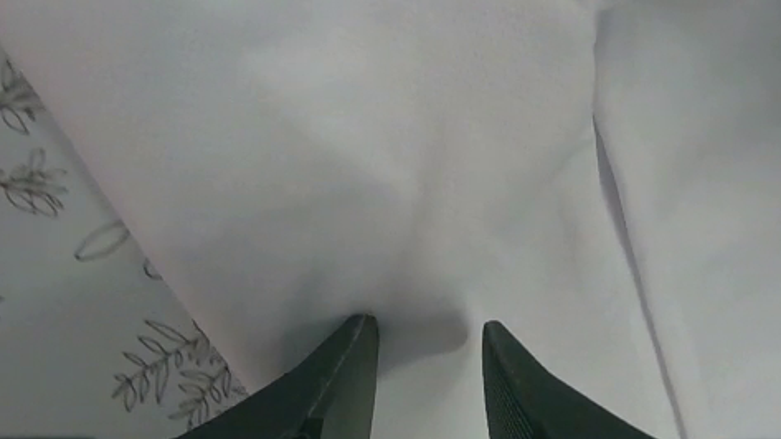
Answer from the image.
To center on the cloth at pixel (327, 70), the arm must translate left.
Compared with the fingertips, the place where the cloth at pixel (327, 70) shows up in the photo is higher.
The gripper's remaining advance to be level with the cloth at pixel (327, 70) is 1.2 inches.
